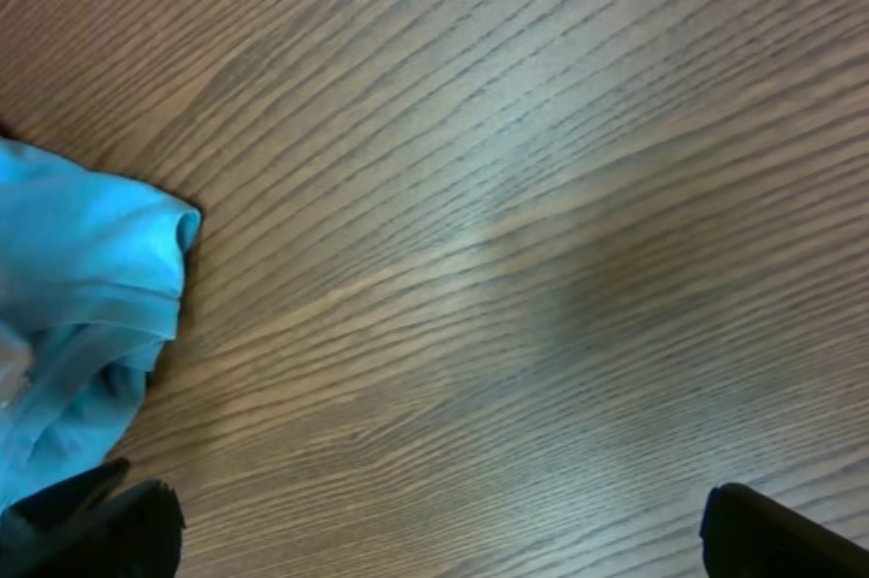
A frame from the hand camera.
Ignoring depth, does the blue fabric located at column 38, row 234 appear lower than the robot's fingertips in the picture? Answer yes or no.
No
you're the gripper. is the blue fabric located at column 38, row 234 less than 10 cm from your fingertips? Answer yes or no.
No
